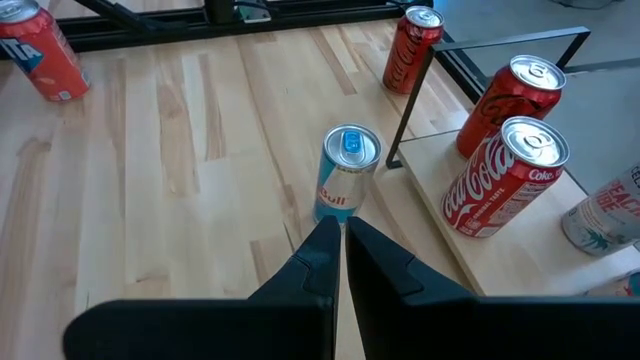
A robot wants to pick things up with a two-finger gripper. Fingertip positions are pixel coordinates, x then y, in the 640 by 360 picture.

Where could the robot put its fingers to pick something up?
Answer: [[310, 156], [384, 175]]

